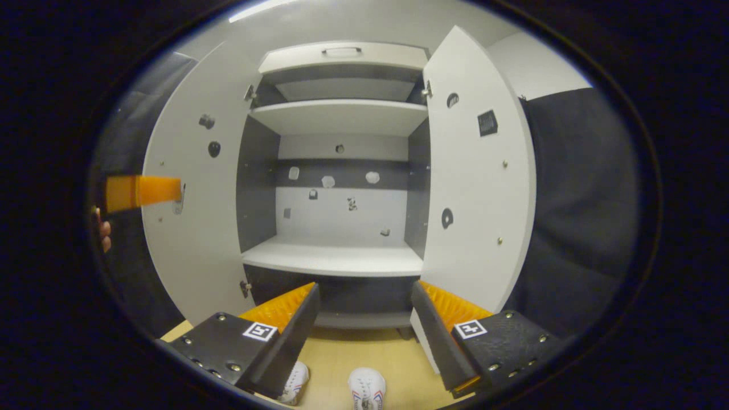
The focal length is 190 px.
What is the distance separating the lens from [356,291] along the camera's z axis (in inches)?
22.56

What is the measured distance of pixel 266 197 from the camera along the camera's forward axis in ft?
1.858

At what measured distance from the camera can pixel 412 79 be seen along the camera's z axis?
1.338 feet

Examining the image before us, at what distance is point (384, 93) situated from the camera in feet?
1.744

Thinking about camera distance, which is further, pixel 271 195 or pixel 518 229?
pixel 271 195

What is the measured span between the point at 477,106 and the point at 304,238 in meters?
0.659

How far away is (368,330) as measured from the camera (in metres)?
0.484

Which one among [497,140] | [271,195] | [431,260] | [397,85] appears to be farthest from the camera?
[271,195]

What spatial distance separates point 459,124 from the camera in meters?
0.249

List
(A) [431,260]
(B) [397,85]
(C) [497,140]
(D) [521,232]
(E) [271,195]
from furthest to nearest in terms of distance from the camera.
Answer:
1. (E) [271,195]
2. (B) [397,85]
3. (A) [431,260]
4. (C) [497,140]
5. (D) [521,232]

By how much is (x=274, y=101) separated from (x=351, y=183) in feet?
1.476

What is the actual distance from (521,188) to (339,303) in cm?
58.1

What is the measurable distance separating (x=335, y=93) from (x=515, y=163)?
0.644 meters

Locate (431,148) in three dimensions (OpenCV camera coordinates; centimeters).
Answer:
(14.6, -15.5, 37.3)

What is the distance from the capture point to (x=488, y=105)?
0.537 feet

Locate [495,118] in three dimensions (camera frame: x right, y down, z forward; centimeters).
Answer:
(16.0, -12.8, 15.8)

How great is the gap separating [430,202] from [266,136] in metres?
0.560

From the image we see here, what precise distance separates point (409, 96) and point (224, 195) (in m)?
0.663

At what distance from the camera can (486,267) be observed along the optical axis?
0.639 ft

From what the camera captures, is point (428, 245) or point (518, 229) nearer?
point (518, 229)

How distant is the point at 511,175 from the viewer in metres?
0.153

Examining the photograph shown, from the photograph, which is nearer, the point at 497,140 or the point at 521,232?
the point at 521,232

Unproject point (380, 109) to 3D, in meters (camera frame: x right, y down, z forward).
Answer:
(0.035, -0.287, 0.398)
